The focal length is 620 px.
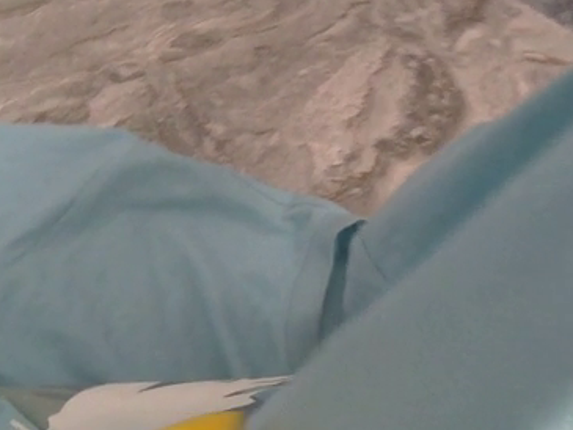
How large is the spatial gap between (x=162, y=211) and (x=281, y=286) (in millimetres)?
84

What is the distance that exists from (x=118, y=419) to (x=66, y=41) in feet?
0.96

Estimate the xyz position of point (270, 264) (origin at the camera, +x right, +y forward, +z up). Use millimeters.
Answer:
(-9, 362, -29)

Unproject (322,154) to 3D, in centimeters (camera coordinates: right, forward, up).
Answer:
(2.5, 42.2, 4.1)

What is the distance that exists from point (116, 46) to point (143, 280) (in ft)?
0.65

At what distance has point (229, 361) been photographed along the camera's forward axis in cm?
32.6

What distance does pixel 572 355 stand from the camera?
60mm

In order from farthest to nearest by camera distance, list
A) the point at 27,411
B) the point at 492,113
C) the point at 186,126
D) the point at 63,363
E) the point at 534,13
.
the point at 534,13 → the point at 492,113 → the point at 186,126 → the point at 63,363 → the point at 27,411

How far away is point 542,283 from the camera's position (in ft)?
0.21

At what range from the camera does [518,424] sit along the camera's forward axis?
0.06 metres

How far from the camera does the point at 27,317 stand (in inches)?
12.64

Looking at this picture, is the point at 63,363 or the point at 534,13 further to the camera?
the point at 534,13

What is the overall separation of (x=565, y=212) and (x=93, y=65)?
419 millimetres

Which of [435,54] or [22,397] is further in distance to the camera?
[435,54]

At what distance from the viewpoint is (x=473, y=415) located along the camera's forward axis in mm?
63

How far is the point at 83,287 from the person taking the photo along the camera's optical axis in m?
0.34

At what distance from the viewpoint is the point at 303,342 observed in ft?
1.10

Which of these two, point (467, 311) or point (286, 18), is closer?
point (467, 311)

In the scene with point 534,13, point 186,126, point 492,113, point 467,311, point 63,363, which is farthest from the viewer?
point 534,13

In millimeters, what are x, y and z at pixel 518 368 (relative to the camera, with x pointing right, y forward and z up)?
(24, 62, -16)

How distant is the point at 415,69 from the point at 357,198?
5.52 inches

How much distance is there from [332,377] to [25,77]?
406 millimetres

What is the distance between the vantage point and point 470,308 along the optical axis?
0.228 feet
